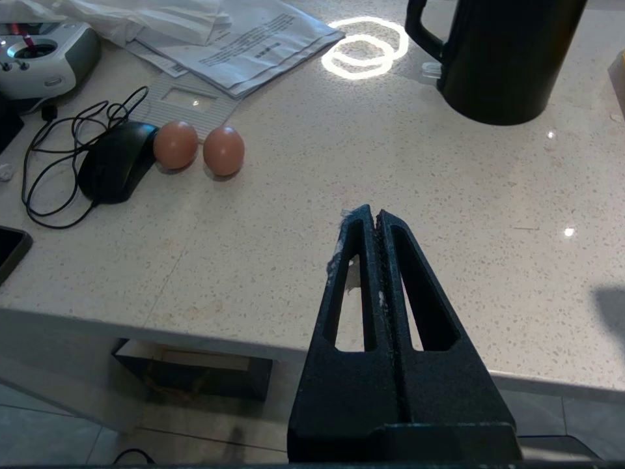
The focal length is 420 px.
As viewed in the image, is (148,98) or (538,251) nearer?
(538,251)

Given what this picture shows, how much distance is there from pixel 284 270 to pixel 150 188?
0.618 feet

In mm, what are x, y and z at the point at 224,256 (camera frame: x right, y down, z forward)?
(-85, 22, 417)

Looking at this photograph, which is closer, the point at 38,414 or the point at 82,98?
the point at 82,98

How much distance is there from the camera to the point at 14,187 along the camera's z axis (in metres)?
0.494

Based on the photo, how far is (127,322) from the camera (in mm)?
388

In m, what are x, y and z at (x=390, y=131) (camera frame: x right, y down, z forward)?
(0.095, -0.124, 0.507)

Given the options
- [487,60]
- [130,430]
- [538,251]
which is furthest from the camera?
[130,430]

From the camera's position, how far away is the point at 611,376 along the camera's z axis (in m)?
0.325

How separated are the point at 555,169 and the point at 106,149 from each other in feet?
1.625

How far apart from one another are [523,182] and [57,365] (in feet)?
3.145

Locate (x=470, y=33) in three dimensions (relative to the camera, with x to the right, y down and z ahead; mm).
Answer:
(173, -220, 454)

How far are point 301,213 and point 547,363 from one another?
264 mm

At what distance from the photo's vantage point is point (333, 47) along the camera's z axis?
2.031 ft

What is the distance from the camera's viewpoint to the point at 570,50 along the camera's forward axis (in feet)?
1.911

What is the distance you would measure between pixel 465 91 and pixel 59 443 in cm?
137.8

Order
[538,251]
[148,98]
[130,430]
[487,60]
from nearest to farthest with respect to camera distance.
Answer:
[538,251]
[487,60]
[148,98]
[130,430]

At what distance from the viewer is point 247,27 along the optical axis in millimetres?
656

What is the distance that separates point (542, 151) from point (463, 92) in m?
0.116

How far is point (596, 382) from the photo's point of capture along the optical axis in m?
0.323

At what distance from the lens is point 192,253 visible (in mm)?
423

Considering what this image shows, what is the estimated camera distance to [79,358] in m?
0.962

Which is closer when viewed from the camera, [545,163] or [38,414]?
[545,163]
